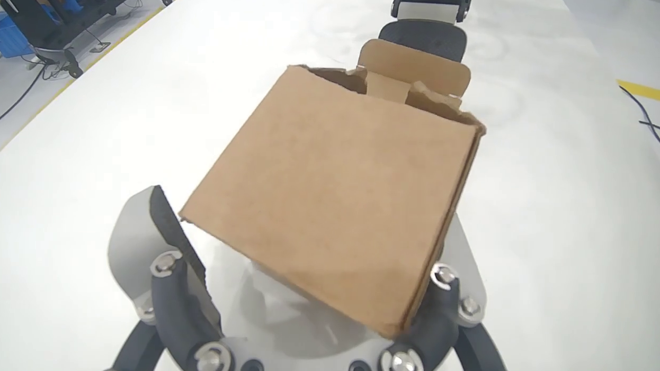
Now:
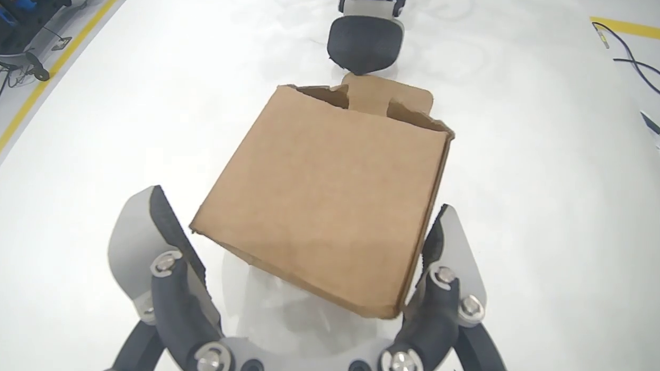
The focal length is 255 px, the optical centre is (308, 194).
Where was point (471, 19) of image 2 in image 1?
[500, 61]
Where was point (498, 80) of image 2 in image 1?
[527, 120]
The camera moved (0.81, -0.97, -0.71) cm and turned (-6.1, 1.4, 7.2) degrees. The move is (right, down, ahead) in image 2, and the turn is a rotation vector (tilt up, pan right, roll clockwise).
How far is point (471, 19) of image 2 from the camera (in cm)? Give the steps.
In image 1: (500, 61)
Lens distortion: too large to triangulate
Estimated depth ≈ 25.6 cm
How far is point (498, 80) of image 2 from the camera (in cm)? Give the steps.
In image 1: (527, 120)
Lens distortion: too large to triangulate
Estimated depth ≈ 21.7 cm
